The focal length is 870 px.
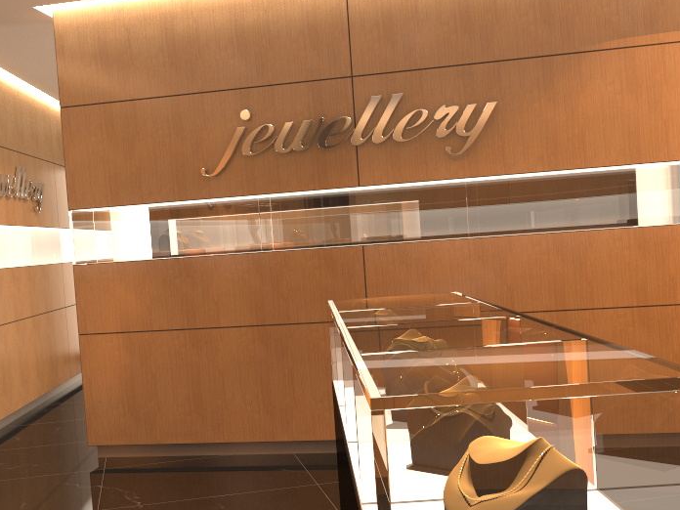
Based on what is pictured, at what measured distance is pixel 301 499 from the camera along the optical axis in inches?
198

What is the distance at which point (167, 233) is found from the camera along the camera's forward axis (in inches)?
243

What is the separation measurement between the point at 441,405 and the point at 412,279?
4.40m

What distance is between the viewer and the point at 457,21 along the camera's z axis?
19.1 feet

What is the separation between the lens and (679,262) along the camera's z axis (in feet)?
18.6

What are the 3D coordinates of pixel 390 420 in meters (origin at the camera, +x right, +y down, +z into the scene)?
(0.09, 0.29, 1.53)

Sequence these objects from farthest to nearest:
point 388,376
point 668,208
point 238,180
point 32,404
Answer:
point 32,404, point 238,180, point 668,208, point 388,376

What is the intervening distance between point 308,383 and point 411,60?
2.32m

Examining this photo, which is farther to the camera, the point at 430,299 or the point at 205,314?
the point at 205,314

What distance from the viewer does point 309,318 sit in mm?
6031

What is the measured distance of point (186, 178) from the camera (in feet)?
20.1

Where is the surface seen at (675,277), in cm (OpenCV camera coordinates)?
(215, 15, 569)

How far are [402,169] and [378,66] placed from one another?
0.71 metres

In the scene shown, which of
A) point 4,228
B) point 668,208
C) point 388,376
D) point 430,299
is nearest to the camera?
point 388,376

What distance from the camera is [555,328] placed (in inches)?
93.5

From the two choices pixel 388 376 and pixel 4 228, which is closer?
pixel 388 376

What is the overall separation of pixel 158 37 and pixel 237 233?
1.50m

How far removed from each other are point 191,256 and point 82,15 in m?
1.91

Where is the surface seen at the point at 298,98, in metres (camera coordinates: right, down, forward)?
(-0.29, -1.08, 6.00)

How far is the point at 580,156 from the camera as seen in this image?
18.9 ft

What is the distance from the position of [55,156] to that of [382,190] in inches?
213

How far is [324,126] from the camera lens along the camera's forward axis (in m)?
5.98

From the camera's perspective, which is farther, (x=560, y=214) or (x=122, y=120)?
(x=122, y=120)
